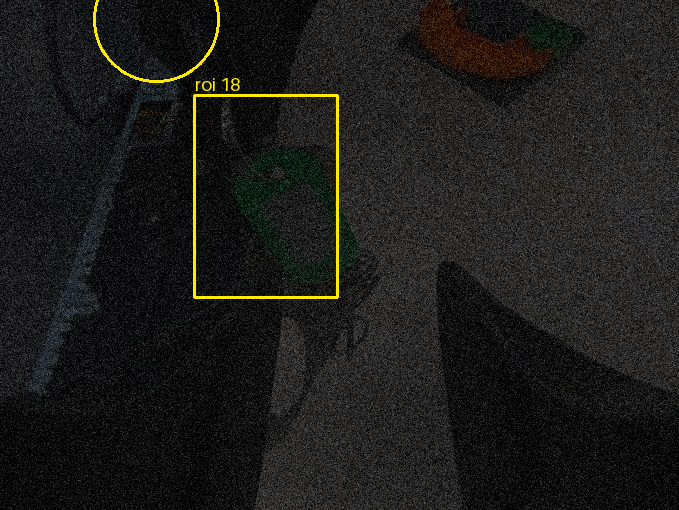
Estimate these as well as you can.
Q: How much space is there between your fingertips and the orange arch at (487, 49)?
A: It's 15.6 in.
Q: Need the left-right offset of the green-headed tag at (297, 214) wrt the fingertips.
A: Something like 0.6 in to the left.
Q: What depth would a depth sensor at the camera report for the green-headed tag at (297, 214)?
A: Maybe 5.6 in.
